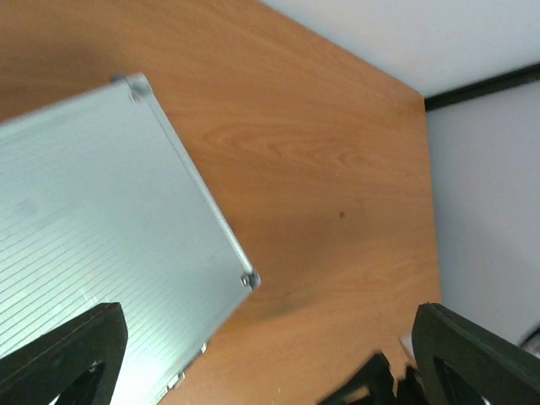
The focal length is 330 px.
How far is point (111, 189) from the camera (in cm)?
22.9
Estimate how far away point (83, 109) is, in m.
0.22
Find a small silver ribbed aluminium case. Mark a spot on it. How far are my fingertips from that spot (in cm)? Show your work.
Where the fingertips would meet: at (269, 323), depth ≈ 9.5 cm
Small silver ribbed aluminium case: at (111, 218), depth ≈ 22.7 cm
Ahead = object depth − fingertip depth = 22.7 − 9.5 = 13.2 cm
Right of the fingertips ≈ -10.8 cm
Down from the fingertips ≈ -2.4 cm
Straight-line distance = √(ahead² + right² + down²) = √(13.2² + (-10.8)² + (-2.4)²) = 17.2 cm
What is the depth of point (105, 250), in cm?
22.3
